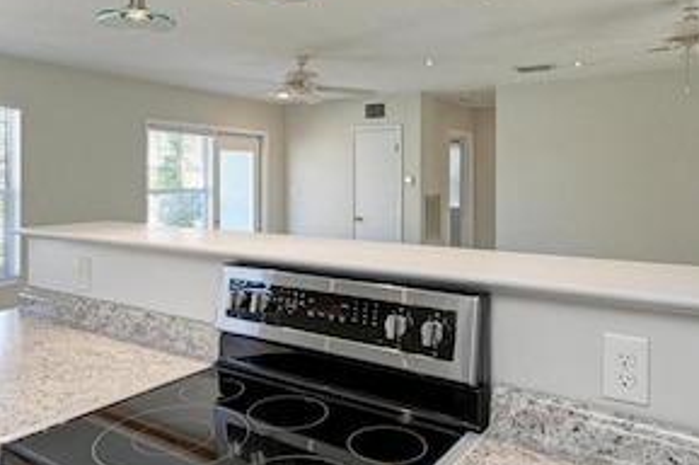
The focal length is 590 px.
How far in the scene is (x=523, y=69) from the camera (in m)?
5.48

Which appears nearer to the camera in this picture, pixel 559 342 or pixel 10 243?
pixel 559 342

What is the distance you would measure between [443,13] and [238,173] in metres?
4.35

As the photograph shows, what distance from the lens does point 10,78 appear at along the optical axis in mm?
4832

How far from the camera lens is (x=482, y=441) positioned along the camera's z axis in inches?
48.7

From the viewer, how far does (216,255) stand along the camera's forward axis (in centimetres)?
170

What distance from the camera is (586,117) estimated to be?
5.96m

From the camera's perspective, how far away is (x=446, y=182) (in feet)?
24.9

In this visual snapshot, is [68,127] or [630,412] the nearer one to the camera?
[630,412]

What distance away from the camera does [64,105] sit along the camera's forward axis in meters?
5.27

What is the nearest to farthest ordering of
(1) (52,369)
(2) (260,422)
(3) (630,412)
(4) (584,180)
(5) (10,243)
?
(3) (630,412) < (2) (260,422) < (1) (52,369) < (5) (10,243) < (4) (584,180)

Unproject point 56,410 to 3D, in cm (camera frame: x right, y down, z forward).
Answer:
(-67, 39, 139)

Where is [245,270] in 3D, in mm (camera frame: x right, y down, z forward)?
(-279, 89, 1592)

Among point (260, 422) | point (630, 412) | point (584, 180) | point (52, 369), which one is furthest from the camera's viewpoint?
point (584, 180)

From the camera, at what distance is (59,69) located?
204 inches

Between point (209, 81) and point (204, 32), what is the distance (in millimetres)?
2111

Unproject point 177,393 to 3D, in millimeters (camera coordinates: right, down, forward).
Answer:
(-424, 383, 1500)

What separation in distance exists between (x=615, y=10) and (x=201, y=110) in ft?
15.1

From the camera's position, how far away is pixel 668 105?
217 inches

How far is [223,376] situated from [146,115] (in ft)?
16.6

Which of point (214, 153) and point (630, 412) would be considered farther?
point (214, 153)

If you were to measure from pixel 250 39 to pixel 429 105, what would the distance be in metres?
3.17

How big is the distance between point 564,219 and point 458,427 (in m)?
5.32
